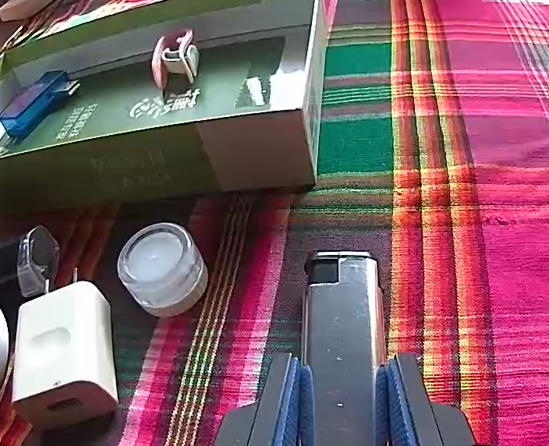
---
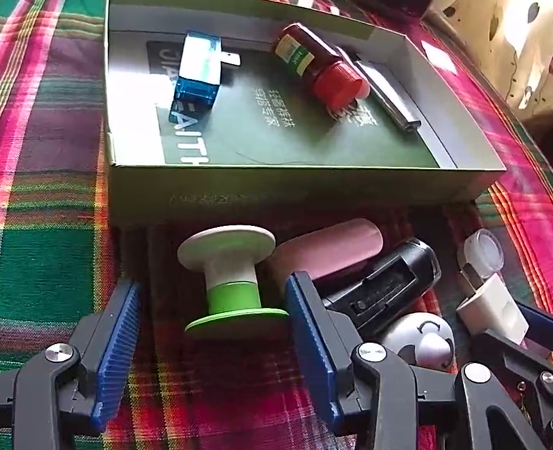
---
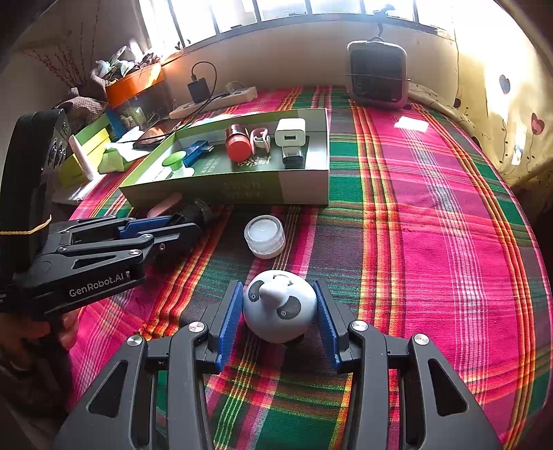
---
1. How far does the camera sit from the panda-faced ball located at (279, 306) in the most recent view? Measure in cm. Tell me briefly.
Roughly 10.3cm.
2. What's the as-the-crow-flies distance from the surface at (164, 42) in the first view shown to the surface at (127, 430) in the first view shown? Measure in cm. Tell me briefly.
Roughly 22.4cm in a straight line.
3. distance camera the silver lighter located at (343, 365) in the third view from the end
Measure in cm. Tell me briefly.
Roughly 12.0cm from the viewpoint.
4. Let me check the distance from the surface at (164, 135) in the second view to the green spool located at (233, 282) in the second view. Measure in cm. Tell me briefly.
Straight line: 8.4cm.
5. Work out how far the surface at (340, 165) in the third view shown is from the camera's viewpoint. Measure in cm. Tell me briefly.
Close to 20.8cm.
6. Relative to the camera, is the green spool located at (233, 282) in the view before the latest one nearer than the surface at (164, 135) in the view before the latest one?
Yes.
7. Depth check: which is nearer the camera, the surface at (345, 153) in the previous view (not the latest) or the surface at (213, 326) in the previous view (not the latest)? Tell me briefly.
The nearer one is the surface at (213, 326) in the previous view (not the latest).
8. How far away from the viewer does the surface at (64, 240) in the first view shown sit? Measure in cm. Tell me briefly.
Approximately 19.7cm.
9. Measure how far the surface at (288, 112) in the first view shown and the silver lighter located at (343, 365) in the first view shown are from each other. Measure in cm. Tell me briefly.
Somewhere around 8.6cm.
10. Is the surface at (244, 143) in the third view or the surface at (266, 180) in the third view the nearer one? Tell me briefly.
The surface at (266, 180) in the third view is nearer the lens.
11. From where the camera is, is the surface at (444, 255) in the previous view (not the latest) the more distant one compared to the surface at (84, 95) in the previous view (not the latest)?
Yes.
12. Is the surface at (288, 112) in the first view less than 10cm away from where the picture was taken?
No.
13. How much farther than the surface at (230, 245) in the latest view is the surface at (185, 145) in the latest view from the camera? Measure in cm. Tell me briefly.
by 14.7cm
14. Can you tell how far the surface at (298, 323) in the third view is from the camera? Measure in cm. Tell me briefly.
I'd say 9.9cm.
